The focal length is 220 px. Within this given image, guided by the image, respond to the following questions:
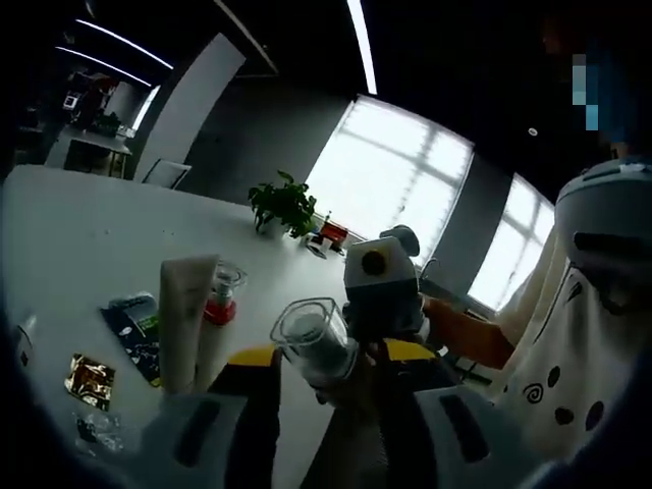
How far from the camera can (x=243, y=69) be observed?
242.6 centimetres

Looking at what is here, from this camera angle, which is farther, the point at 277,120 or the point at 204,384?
the point at 277,120

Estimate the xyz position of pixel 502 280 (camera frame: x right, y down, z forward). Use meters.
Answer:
(2.188, 0.463, 2.051)

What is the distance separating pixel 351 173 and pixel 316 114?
0.988 metres

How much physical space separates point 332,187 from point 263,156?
1.075m

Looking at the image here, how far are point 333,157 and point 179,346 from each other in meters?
2.714

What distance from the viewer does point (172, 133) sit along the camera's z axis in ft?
6.270

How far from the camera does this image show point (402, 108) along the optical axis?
2.223m

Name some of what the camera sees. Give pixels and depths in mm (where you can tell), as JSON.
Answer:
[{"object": "red-collared bottle", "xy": [218, 297], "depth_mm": 176}, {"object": "clear-capped pump bottle", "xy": [314, 340]}, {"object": "upright tube", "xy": [183, 321], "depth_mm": 129}]

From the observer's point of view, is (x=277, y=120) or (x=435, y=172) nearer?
(x=435, y=172)

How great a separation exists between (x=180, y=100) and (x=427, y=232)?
11.359 feet

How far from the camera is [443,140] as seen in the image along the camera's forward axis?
222.9 centimetres

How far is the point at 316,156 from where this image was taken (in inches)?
100.04

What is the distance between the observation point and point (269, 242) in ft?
3.269

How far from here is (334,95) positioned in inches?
96.63

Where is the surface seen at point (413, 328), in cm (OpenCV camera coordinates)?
(6.6, 6.7, 15.4)

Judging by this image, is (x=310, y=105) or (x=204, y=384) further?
(x=310, y=105)

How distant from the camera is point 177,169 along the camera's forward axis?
3.437 feet
